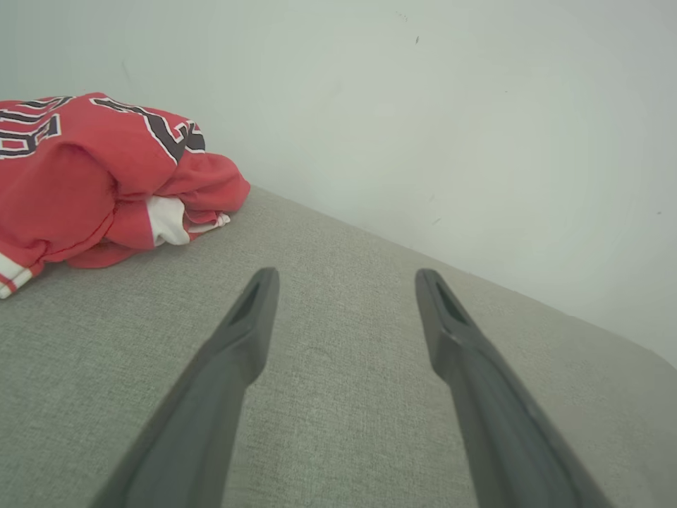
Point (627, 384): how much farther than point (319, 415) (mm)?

204 mm

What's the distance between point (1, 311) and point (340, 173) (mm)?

500 mm

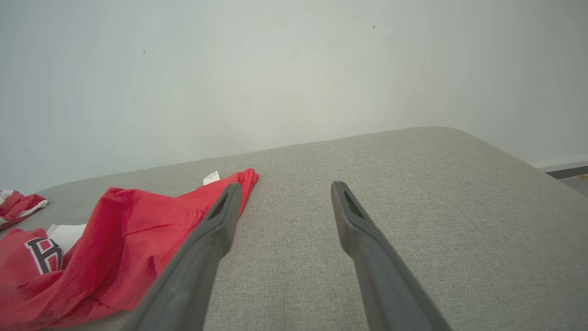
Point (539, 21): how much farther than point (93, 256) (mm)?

303 mm

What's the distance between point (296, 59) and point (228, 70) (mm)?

175 mm

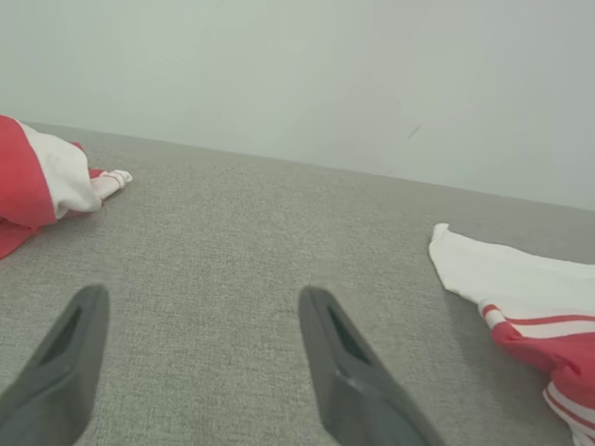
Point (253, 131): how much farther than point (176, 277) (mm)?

378 mm

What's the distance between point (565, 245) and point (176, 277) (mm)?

322 mm

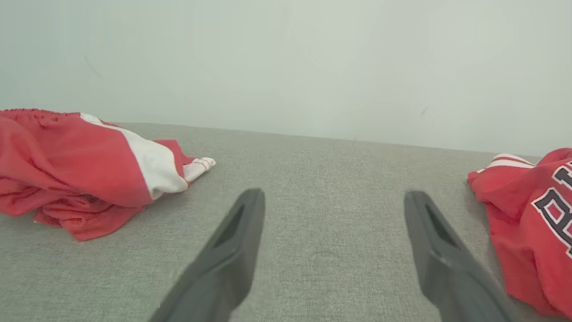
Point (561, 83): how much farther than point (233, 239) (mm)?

512 mm

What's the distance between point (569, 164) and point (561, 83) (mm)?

481 mm

